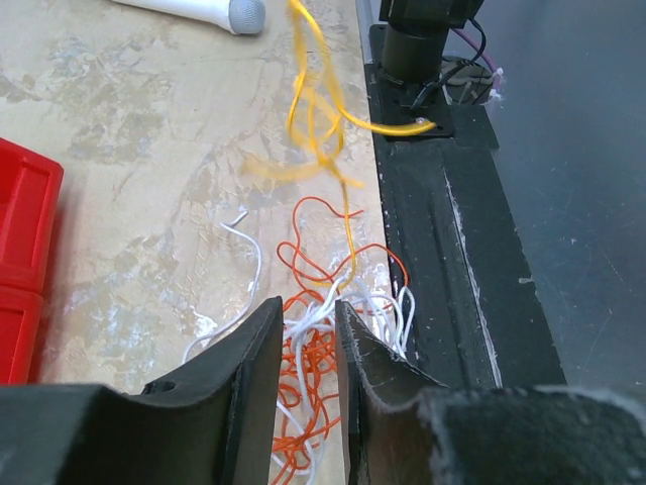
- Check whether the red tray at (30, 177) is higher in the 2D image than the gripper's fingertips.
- Yes.
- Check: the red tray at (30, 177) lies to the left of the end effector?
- Yes.
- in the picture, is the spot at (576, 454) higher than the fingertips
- No.
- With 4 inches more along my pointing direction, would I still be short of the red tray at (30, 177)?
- Yes.
